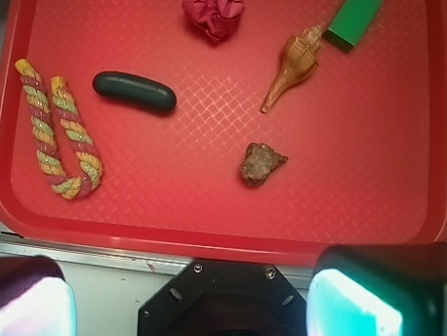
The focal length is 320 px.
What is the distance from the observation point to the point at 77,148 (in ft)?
0.846

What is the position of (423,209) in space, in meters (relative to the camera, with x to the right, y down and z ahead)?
(0.177, 0.037, 0.296)

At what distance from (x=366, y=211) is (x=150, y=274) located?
0.638 feet

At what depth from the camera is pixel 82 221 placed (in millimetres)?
270

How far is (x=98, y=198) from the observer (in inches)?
10.70

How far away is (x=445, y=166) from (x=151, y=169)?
0.832 feet

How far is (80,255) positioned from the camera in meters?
0.267

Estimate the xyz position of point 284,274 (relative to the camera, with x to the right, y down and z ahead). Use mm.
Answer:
(51, 88, 276)

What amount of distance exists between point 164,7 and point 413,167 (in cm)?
26.6

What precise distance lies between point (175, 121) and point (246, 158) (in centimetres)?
7.0

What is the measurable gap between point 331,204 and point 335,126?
0.223ft

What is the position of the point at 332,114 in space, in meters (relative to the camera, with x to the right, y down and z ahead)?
(0.096, -0.047, 0.292)

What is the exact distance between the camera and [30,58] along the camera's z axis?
10.75 inches

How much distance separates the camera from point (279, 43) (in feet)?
0.961

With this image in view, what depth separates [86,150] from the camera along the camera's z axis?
0.847 feet

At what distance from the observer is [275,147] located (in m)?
0.286

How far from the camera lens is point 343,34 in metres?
0.287

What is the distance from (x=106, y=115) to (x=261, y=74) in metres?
0.143
